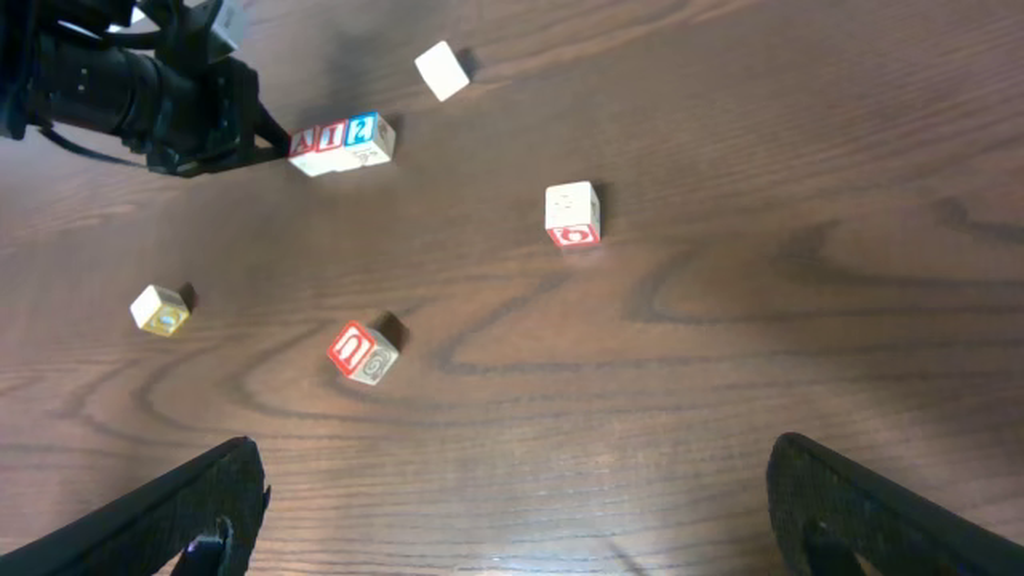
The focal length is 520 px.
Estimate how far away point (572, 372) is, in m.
0.32
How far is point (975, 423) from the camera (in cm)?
24.3
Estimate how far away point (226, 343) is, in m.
0.44
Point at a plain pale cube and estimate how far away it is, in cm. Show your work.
Pixel: (442, 72)
Edges: (428, 50), (455, 91)
Size in pixels = √((455 - 428)² + (91 - 50)²) = 49 px
Actual size ≈ 3.9 cm
Distance = focal length × actual size / size in pixels = 520 × 3.9 / 49 = 41.4 cm
